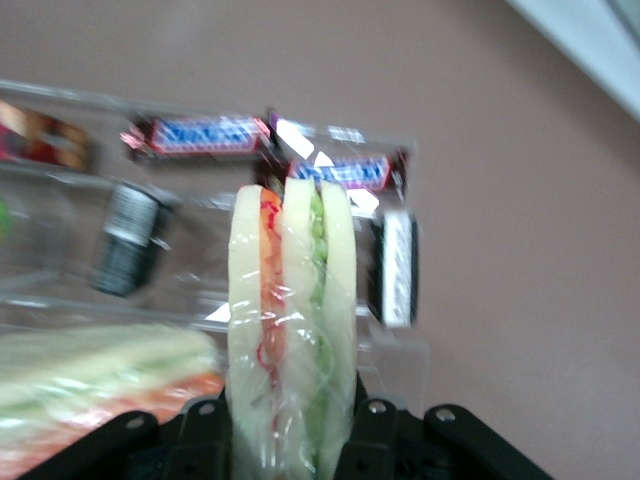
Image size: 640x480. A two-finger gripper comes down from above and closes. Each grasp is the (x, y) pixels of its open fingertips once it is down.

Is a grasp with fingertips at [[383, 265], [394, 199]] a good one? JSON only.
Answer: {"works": false, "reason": "finger_hits_object"}

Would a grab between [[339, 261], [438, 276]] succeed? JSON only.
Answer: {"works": true}

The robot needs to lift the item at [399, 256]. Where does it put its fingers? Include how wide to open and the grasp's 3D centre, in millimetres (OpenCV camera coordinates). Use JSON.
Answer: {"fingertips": [[355, 267], [422, 265]], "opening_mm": 51, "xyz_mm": [48, 20, 288]}

